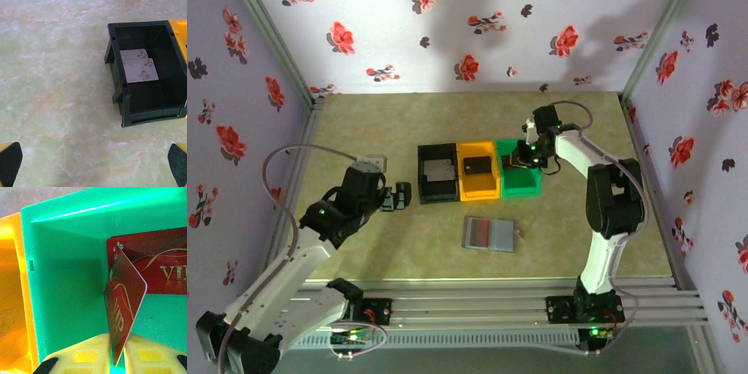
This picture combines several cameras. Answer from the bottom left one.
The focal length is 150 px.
the green plastic bin at pixel (66, 304) L/R of the jaws ... left
the orange plastic bin at pixel (4, 284) L/R of the jaws ... left
the orange plastic bin at pixel (4, 284) along-axis offset from fingertips (inches) ... 3.7
